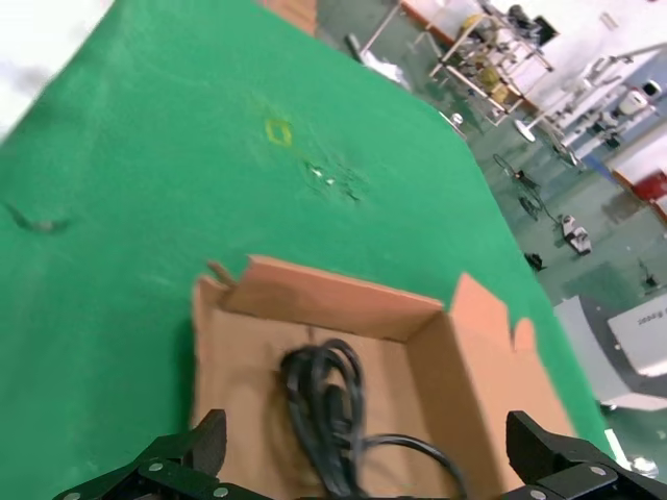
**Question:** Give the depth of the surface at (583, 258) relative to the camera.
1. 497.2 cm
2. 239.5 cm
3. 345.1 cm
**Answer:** 3. 345.1 cm

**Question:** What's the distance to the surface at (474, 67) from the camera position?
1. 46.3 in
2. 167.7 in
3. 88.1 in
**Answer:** 2. 167.7 in

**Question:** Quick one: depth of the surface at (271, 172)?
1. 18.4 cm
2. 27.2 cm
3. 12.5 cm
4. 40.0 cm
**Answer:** 4. 40.0 cm

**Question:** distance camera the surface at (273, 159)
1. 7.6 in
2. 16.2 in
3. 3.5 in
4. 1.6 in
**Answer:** 2. 16.2 in

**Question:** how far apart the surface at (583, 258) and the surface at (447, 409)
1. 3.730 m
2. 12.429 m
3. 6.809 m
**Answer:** 1. 3.730 m

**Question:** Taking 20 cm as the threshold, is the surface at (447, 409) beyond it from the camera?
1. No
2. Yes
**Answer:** 2. Yes

